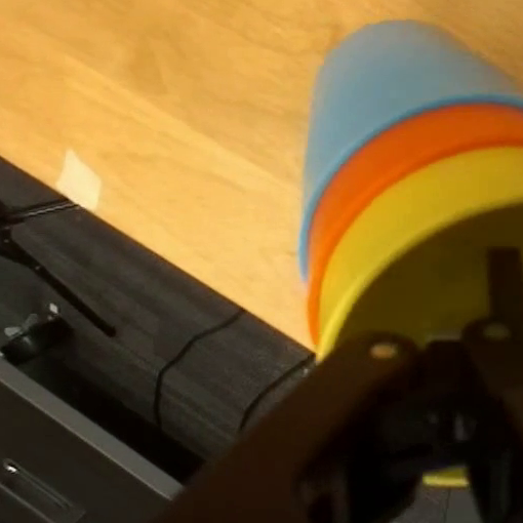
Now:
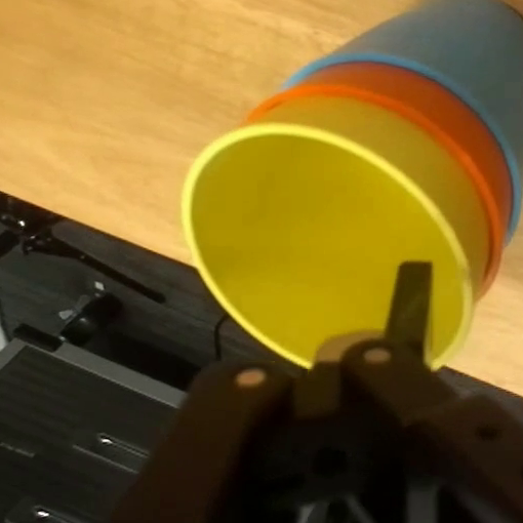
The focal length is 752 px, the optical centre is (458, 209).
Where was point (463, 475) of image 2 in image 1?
on the gripper
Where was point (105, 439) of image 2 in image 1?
[10, 466]
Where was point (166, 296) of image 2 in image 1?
[118, 331]
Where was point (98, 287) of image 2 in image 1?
[52, 310]
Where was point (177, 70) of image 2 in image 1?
out of view
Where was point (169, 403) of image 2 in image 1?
[90, 442]
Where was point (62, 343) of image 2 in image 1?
out of view
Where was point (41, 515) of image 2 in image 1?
out of view
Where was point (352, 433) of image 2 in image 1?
on the gripper
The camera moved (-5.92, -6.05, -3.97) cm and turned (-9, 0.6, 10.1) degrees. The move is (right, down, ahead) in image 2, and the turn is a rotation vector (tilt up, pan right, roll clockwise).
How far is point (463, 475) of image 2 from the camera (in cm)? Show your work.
Same point in image 1: it moves with the camera, so can't triangulate
Estimated depth ≈ 8.6 cm
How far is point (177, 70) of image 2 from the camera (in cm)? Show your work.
Same point in image 1: out of view, so can't triangulate
Estimated depth ≈ 32.0 cm
